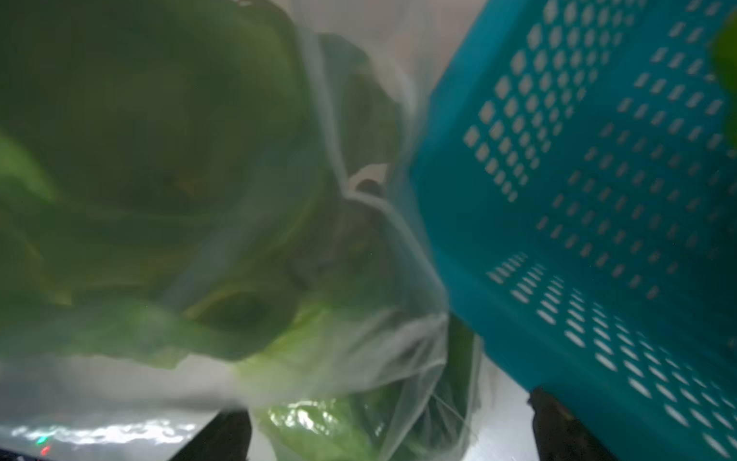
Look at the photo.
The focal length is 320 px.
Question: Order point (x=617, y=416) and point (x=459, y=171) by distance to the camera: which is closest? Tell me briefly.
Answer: Between point (x=459, y=171) and point (x=617, y=416), the nearer to the camera turns out to be point (x=617, y=416).

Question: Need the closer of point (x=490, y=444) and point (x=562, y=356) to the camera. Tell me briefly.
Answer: Of point (x=490, y=444) and point (x=562, y=356), nearest the camera position is point (x=562, y=356).

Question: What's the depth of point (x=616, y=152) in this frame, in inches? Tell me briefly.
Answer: In this image, the depth of point (x=616, y=152) is roughly 6.9 in.

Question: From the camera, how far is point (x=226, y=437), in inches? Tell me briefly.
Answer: Relative to the camera, point (x=226, y=437) sits at a depth of 3.3 in.

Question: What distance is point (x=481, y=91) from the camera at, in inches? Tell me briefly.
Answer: Point (x=481, y=91) has a depth from the camera of 4.7 in.

